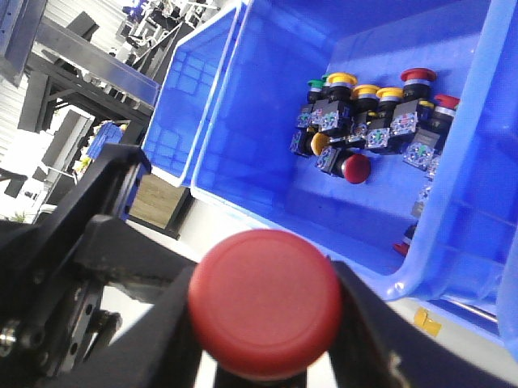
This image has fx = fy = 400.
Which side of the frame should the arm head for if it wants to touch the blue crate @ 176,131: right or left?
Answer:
Left
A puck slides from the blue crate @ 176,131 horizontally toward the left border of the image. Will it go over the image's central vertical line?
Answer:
No
